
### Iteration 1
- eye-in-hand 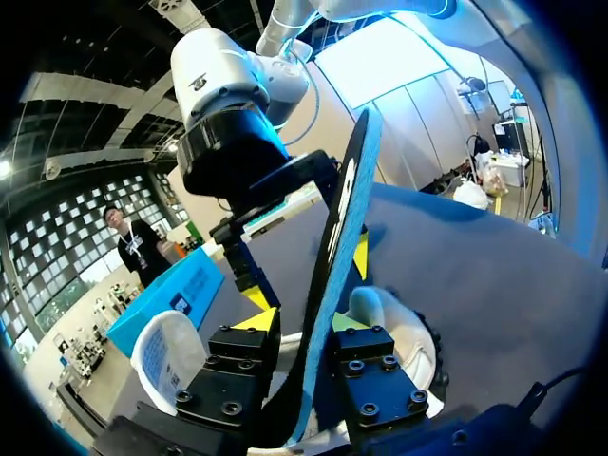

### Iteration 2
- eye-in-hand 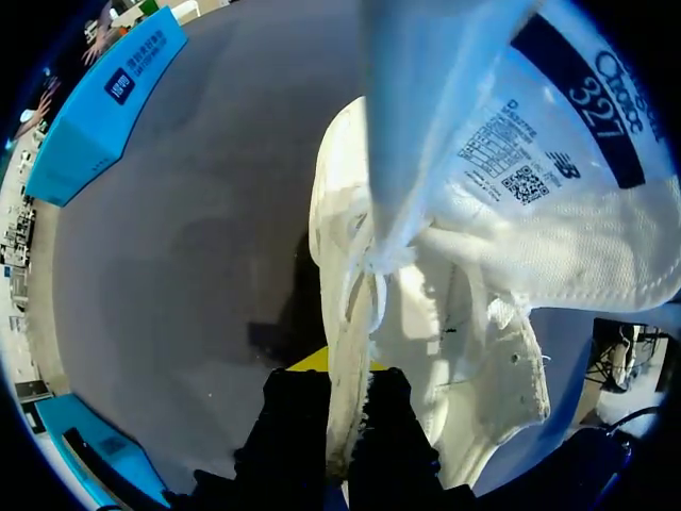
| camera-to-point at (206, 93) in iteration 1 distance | 0.14 metres |
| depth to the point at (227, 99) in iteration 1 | 0.15 metres |
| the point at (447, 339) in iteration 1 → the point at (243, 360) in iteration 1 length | 0.18 metres |
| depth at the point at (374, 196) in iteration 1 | 0.58 metres |
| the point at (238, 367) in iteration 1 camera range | 0.06 metres |
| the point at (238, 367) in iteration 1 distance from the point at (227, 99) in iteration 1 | 0.20 metres |
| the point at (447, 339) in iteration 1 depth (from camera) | 0.13 metres |
